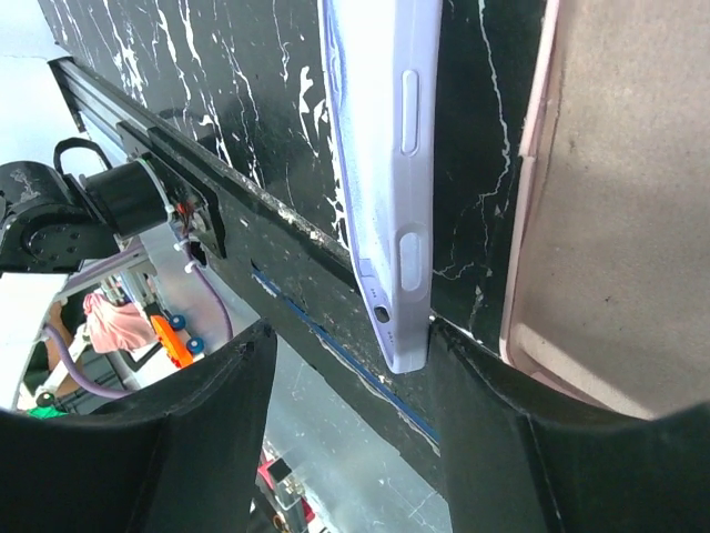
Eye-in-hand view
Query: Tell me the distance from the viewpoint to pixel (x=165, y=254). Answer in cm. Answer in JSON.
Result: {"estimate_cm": 60.7}
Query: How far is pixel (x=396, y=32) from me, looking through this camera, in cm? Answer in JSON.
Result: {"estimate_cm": 10.5}
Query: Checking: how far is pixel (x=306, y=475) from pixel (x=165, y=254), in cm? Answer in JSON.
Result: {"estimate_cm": 36.3}
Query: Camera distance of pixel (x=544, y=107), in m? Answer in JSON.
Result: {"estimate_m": 0.106}
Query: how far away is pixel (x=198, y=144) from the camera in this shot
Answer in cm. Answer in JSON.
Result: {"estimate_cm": 33.3}
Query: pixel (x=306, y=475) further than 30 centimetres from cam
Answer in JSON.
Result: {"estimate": true}
